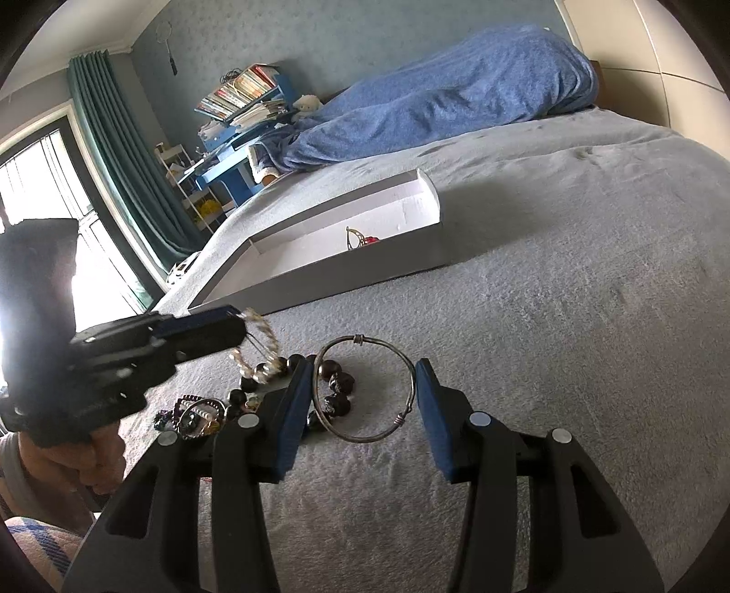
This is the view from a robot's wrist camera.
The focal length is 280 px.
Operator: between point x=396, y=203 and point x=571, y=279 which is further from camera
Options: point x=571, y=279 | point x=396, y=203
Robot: point x=396, y=203
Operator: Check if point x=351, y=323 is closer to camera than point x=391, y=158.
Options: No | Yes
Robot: Yes
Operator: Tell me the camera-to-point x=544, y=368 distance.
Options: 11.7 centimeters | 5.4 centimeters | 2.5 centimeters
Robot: 11.7 centimeters
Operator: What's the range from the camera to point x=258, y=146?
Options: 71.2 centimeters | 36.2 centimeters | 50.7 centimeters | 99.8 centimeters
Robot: 99.8 centimeters
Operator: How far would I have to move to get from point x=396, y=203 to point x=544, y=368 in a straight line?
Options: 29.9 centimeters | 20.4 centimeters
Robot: 29.9 centimeters
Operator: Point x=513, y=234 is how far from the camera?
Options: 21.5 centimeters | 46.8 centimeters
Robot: 21.5 centimeters
